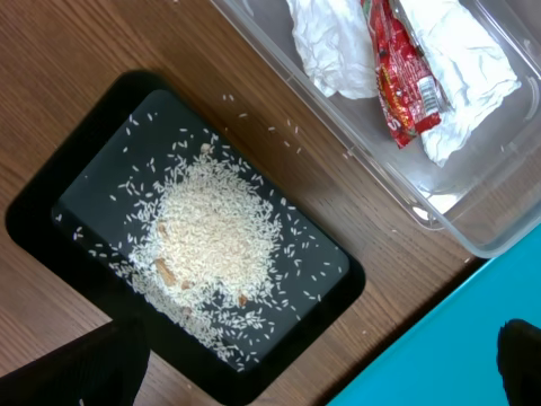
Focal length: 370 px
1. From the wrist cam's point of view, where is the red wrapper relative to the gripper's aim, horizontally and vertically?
Approximately 7.4 cm right and 1.6 cm up.
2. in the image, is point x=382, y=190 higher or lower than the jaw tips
In the image, point x=382, y=190 appears higher than the jaw tips.
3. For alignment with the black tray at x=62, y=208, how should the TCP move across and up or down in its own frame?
The gripper should go 24.7 cm left and 8.1 cm down.
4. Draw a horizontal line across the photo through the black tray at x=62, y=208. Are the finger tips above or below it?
In the photo, the finger tips are below the black tray at x=62, y=208.
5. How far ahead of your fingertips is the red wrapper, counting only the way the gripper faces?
I'd say 25.6 cm.
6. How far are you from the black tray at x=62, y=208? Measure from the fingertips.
34.9 cm in a straight line.
